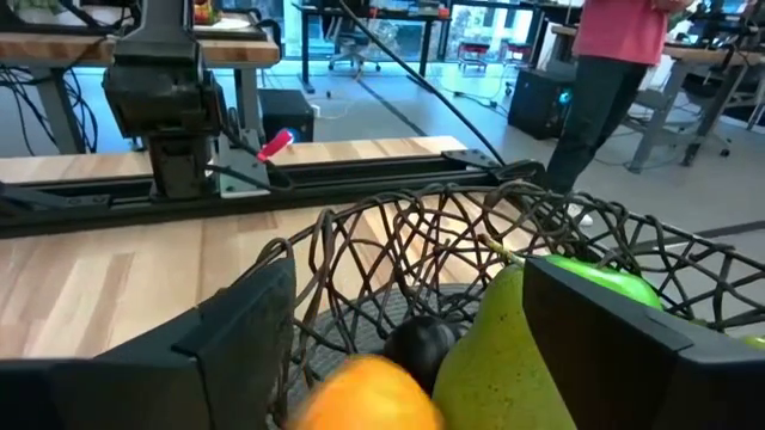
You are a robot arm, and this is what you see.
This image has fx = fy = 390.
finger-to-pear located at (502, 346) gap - 0.06 m
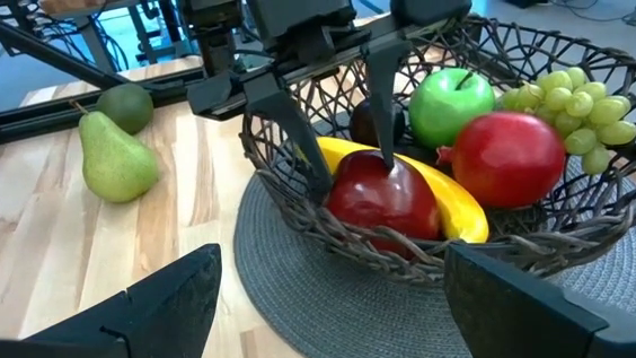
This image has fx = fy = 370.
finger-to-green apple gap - 0.28 m
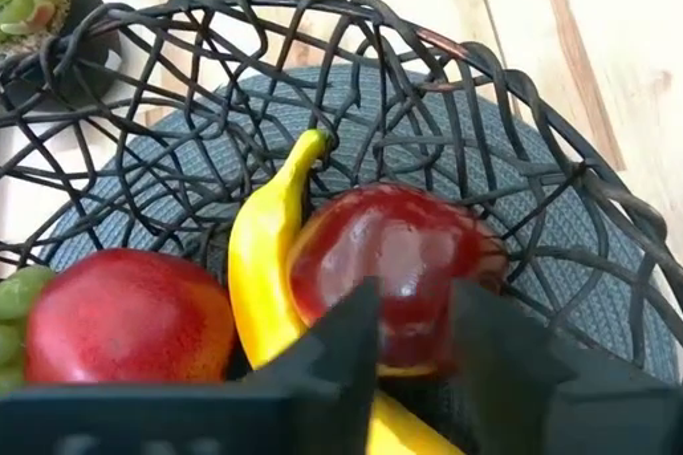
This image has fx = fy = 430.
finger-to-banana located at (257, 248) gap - 0.08 m
